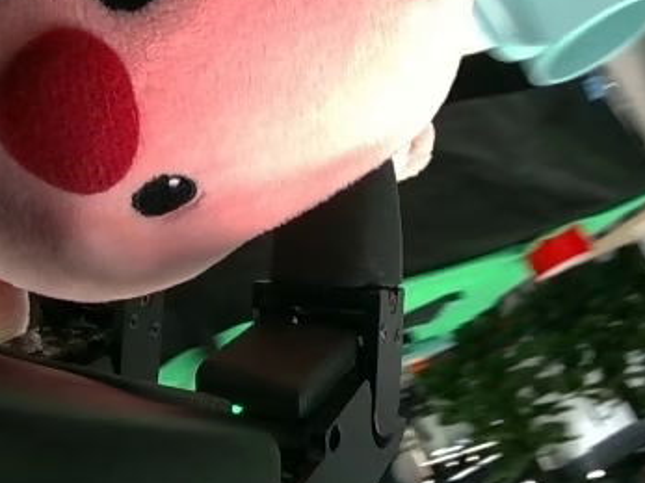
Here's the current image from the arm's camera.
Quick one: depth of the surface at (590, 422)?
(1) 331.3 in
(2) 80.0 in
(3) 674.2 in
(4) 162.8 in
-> 4
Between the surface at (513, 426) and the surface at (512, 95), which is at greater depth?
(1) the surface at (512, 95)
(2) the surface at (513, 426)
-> 2
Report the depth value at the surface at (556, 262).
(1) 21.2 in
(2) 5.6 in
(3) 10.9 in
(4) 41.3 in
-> 4
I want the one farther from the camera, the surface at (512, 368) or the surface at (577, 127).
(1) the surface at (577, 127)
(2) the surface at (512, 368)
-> 2
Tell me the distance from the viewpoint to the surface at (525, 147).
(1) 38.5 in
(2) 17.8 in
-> 1
